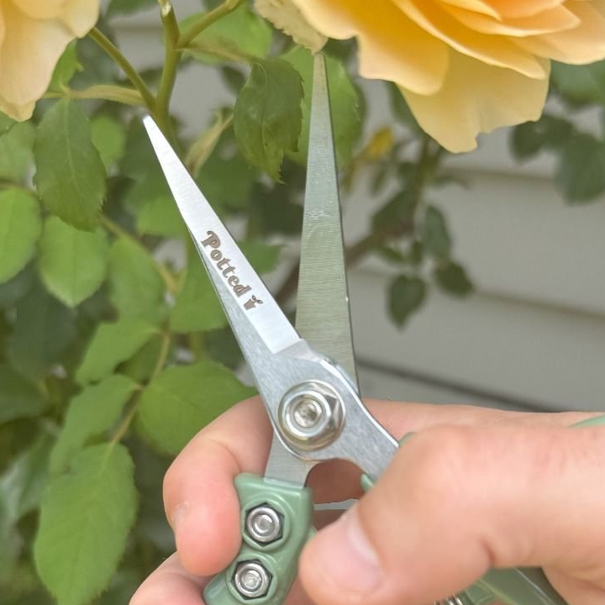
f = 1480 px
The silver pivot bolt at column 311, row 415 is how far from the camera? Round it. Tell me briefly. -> The silver pivot bolt at column 311, row 415 is at a depth of 29 centimetres.
